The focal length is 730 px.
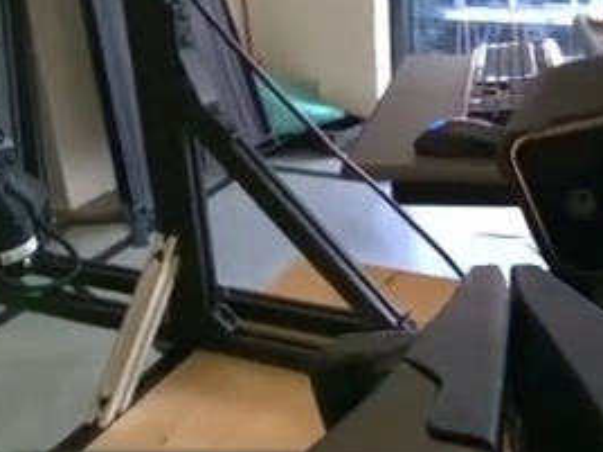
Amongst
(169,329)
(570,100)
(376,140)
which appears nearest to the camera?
(570,100)

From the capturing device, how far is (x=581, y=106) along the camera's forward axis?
15.6 centimetres

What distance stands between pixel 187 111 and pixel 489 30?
311.7 centimetres

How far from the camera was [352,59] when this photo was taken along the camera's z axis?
359.5cm

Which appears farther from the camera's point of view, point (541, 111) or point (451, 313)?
point (541, 111)

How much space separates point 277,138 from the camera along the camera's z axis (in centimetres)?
355.7

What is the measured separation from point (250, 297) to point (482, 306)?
63.1 cm

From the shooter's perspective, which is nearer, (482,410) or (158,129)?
(482,410)

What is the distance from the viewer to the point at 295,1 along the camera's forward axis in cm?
361.1

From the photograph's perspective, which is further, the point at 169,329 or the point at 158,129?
the point at 169,329

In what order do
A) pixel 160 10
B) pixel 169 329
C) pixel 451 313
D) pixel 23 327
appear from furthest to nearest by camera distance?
pixel 23 327 > pixel 169 329 > pixel 160 10 > pixel 451 313

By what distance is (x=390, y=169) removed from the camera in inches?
33.24

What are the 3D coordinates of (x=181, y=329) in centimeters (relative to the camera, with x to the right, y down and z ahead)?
(-9.9, 8.8, 67.3)

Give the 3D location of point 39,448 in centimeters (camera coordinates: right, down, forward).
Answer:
(-18.2, 15.8, 58.3)

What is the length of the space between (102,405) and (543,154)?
51.7 cm

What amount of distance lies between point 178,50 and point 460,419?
0.533 m

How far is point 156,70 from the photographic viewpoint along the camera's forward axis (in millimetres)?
576

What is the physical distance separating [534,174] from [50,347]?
2.349 metres

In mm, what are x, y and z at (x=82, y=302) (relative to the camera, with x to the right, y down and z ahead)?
(-203, 71, 758)

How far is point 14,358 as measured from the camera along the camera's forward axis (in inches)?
91.74

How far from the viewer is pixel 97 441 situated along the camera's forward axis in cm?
58.4

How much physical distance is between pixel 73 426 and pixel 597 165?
0.527m

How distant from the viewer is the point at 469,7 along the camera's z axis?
341.6 centimetres
